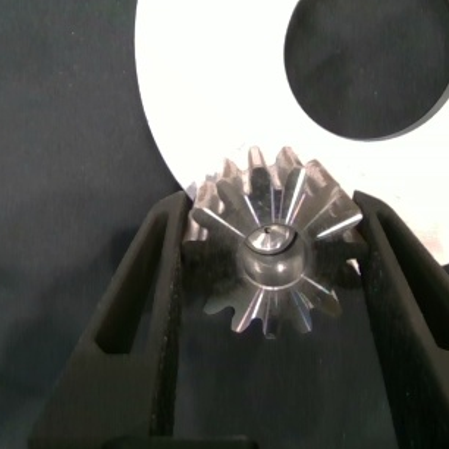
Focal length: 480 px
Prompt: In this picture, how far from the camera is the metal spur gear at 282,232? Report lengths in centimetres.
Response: 10.1 centimeters

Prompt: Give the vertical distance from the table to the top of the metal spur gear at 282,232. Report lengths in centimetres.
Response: 5.5 centimeters

